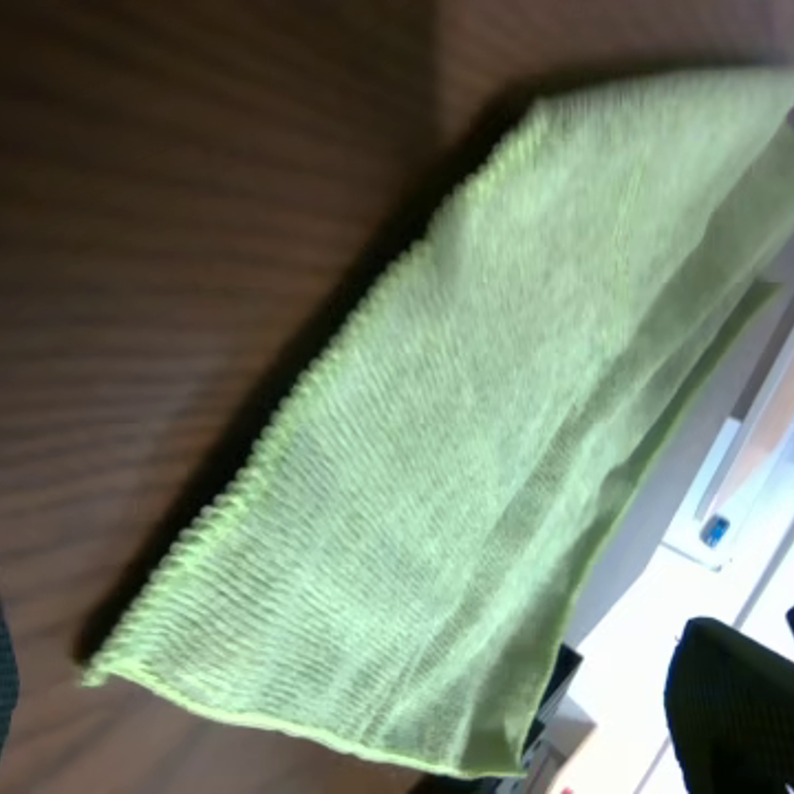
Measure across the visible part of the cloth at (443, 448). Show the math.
Actual size ~ 18.8 cm
Endpoints: (295, 735), (635, 80)
Size in pixels = sqrt((635 - 295)**2 + (735 - 80)**2) = 738 px
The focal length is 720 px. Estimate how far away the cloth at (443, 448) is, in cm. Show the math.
Depth = focal length * actual size / size in pixels = 720 * 18.8 / 738 = 18.3 cm
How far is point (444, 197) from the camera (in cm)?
13.5
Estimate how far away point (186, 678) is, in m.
0.137
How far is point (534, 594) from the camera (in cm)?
33.0
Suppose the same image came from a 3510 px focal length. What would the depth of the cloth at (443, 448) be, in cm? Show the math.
Depth = focal length * actual size / size in pixels = 3510 * 18.8 / 738 = 89.4 cm
